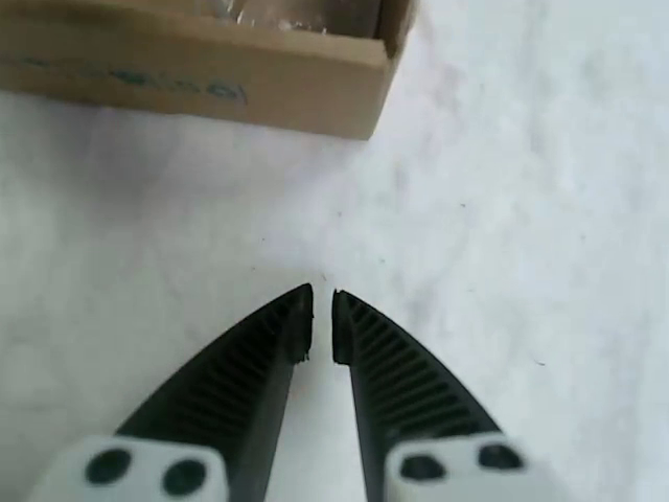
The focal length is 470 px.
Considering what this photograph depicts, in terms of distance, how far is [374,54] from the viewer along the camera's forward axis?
0.10 meters

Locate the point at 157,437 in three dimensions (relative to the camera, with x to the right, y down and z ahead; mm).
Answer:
(-33, 33, 83)

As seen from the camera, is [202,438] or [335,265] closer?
[202,438]

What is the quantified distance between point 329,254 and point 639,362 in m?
0.10

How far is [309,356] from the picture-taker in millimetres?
145

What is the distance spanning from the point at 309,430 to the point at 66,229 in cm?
9.8

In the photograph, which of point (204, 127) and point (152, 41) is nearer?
point (152, 41)

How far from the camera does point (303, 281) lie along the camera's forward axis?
5.83 inches

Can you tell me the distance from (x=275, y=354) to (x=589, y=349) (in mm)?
99

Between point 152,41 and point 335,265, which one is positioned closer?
point 152,41

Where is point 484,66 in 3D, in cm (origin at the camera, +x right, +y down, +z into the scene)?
(4.7, -6.2, 15.7)

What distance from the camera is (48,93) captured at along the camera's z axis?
0.486 feet

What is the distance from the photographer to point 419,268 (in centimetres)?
14.8

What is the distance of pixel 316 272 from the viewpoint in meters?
0.15

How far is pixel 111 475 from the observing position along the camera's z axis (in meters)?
0.07

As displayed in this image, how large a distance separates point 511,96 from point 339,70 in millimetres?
77

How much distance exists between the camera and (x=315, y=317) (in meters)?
0.15

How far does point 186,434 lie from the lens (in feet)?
0.28

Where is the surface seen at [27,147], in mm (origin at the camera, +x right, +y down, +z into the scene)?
(-101, -33, 151)

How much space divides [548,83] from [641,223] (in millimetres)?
54

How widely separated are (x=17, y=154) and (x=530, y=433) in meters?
0.18
